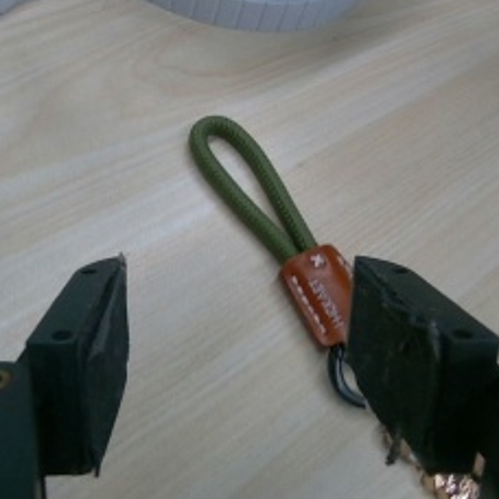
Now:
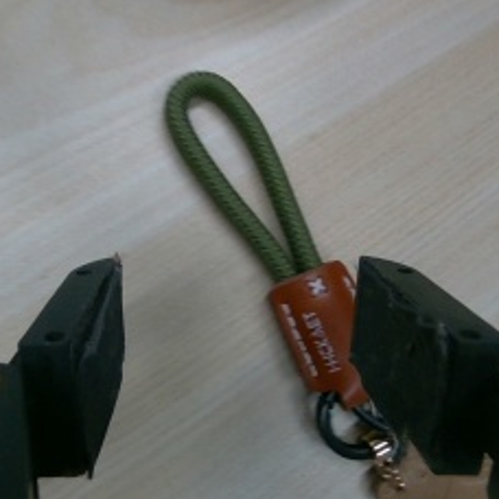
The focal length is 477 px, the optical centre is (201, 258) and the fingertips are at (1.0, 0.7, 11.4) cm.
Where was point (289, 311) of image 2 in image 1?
[297, 282]
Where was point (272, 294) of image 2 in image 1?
[281, 272]
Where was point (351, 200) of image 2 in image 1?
[335, 207]
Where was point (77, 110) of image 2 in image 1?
[123, 141]
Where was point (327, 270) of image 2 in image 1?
[323, 250]
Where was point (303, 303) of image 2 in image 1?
[307, 273]
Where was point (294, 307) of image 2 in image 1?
[300, 277]
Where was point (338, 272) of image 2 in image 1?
[332, 252]
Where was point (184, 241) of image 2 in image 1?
[208, 234]
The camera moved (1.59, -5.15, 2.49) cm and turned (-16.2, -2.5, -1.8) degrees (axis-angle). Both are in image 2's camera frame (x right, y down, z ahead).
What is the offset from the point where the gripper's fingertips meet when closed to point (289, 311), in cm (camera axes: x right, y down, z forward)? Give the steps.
Same point in image 1: (297, 282)
Lens distortion: small
Without the rotation = (297, 282) rotated by (16.2, 2.5, 1.8) degrees = (323, 148)
Parallax in y = 148 - 311 = -163 px
Pixels from centre = 148 - 258 = -110 px
Depth = (focal length × move down - pixels from centre × move ahead) / parallax = (477 × (-5.15) - (-110) × 2.49) / (-163) = (-2456.55 - (-273.9)) / (-163) = -2182.65 / (-163) = 13.4 cm
Right of the camera = (x - centre x) × depth / focal length = (289 - 201) × 13.4 / 477 = 2.5 cm
Down from the camera = (y - centre y) × depth / focal length = (311 - 258) × 13.4 / 477 = 1.5 cm
Offset = (right, down, depth) - fingertips = (2.5, 1.5, 13.4) - (1.0, 0.7, 11.4) = (1.5, 0.8, 2.0) cm
Would the fingertips close on that exact spot? no
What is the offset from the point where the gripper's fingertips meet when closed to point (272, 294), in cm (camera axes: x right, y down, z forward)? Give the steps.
Same point in image 1: (281, 272)
Lens distortion: small
Without the rotation = (281, 272) rotated by (16.2, 2.5, 1.8) degrees = (307, 137)
Parallax in y = 137 - 294 = -157 px
Pixels from centre = 137 - 258 = -121 px
Depth = (focal length × move down - pixels from centre × move ahead) / parallax = (477 × (-5.15) - (-121) × 2.49) / (-157) = (-2456.55 - (-301.29)) / (-157) = -2155.26 / (-157) = 13.7 cm
Right of the camera = (x - centre x) × depth / focal length = (272 - 201) × 13.7 / 477 = 2.0 cm
Down from the camera = (y - centre y) × depth / focal length = (294 - 258) × 13.7 / 477 = 1.0 cm
Offset = (right, down, depth) - fingertips = (2.0, 1.0, 13.7) - (1.0, 0.7, 11.4) = (1.0, 0.3, 2.3) cm
Would the fingertips close on that exact spot? no
